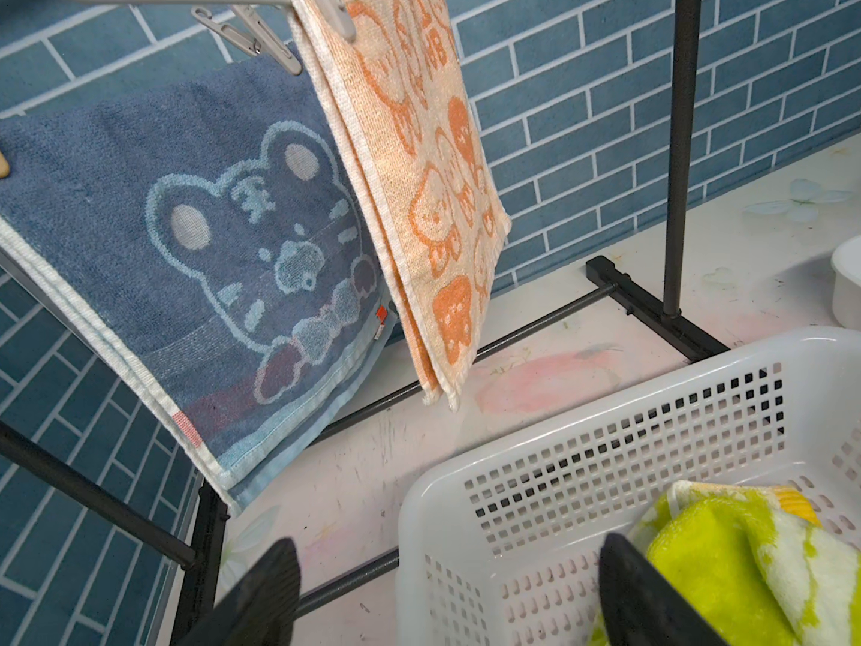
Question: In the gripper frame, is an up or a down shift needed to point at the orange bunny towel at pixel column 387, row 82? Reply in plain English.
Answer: For pointing at the orange bunny towel at pixel column 387, row 82, the required vertical shift in the tool frame is up.

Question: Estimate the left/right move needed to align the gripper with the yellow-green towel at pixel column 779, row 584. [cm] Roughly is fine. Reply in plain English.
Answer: Lining my fingers up with the yellow-green towel at pixel column 779, row 584 takes a sideways move of 19 cm right.

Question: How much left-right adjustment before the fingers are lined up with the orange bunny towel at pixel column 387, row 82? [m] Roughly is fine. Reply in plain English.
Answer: Centering the tool tip on the orange bunny towel at pixel column 387, row 82 calls for a sideways translation of 0.03 m left.

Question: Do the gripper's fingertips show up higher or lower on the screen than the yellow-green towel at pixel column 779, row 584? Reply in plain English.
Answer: The gripper's fingertips are higher in the 2D image.

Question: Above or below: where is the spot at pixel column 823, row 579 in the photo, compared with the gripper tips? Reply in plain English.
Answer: In the photo, the spot at pixel column 823, row 579 is below the gripper tips.

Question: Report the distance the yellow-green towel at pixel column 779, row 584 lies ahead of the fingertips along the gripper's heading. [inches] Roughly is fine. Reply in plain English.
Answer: In the pointing direction, the distance still to close between the jaws and the yellow-green towel at pixel column 779, row 584 is 3 in.

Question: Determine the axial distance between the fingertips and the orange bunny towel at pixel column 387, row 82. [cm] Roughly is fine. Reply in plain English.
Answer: For the fingertips to be even with the orange bunny towel at pixel column 387, row 82, the arm must advance 18 cm.

